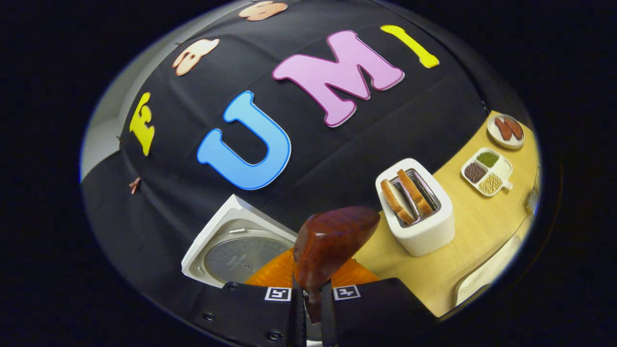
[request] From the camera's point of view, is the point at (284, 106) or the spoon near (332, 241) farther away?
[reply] Probably the point at (284, 106).
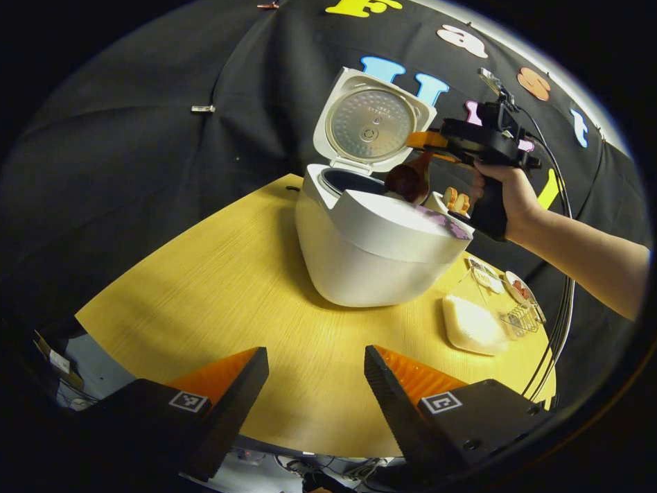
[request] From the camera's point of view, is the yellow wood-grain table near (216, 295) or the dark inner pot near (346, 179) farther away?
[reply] Probably the dark inner pot.
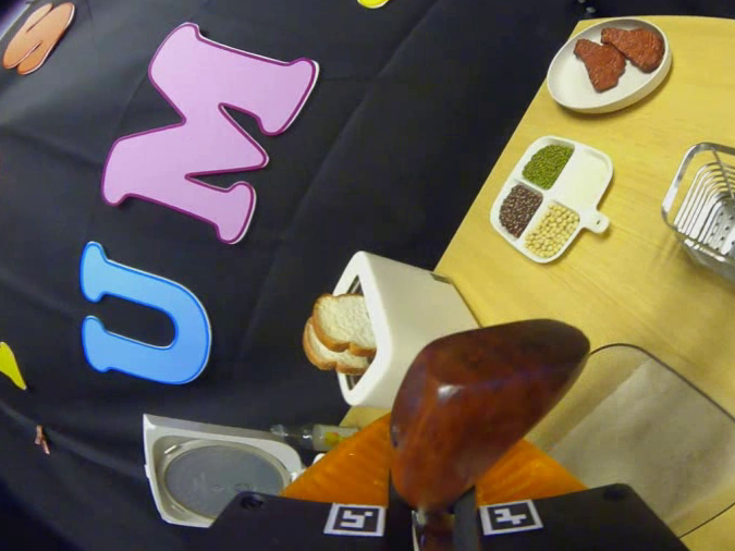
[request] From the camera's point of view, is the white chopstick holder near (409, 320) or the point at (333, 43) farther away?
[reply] Probably the point at (333, 43).
